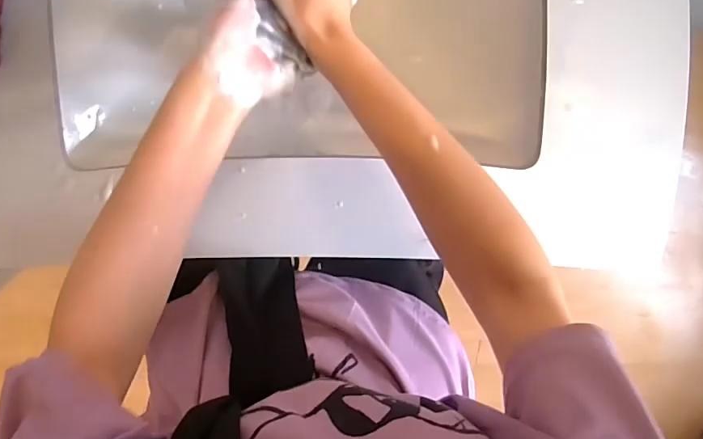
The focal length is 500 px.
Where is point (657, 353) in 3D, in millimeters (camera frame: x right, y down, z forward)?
(1147, 395, 1539)

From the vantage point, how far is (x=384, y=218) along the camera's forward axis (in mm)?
476

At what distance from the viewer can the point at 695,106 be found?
133.9 cm

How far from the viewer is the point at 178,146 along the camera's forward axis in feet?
0.962

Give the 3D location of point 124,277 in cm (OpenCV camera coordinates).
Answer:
(-13.3, 3.0, 27.2)

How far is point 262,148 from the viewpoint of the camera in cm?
46.9

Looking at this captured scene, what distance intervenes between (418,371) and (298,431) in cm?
17.6

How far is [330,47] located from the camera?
33.1cm

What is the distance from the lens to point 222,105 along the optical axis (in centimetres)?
30.5

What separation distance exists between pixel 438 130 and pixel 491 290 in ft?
0.359

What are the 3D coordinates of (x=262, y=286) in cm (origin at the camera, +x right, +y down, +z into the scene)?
(-7.8, 5.8, 42.8)

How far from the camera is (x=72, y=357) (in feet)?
0.830

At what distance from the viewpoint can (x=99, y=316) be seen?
26.4cm

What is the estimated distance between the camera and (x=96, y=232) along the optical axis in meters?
0.280
